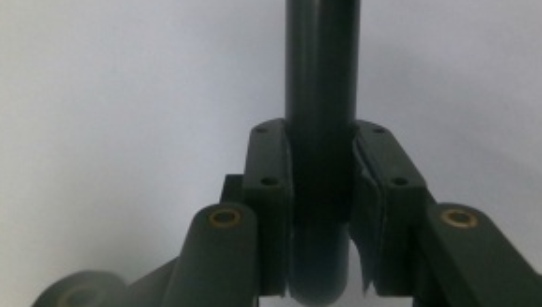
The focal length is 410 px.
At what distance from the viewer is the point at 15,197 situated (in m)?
0.165

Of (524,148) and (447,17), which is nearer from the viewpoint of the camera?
(524,148)

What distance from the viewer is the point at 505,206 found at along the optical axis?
0.138 meters

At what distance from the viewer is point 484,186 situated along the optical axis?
0.141m

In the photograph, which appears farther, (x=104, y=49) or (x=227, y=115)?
(x=104, y=49)

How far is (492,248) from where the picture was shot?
0.201 feet

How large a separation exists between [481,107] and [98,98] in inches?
6.14

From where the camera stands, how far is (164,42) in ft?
0.595

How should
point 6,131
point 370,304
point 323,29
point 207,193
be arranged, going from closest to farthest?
point 323,29
point 370,304
point 207,193
point 6,131

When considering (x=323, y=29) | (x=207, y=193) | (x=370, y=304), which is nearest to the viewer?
(x=323, y=29)

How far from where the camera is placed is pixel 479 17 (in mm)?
164

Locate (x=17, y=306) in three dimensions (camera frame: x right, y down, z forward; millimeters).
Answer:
(-91, 55, 151)

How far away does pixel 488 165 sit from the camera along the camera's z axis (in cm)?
14.3

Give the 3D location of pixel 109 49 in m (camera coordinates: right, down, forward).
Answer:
(-0.073, -0.048, 0.184)

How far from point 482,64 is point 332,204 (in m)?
0.108

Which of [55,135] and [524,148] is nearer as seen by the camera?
[524,148]

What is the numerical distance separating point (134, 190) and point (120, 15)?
87mm

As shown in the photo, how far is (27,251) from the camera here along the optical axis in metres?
0.157

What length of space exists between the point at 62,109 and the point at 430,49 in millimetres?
157

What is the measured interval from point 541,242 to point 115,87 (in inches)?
6.78

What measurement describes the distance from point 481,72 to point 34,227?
0.183m

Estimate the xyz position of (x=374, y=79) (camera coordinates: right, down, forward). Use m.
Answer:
(0.041, -0.030, 0.161)

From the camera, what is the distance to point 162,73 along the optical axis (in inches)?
6.93
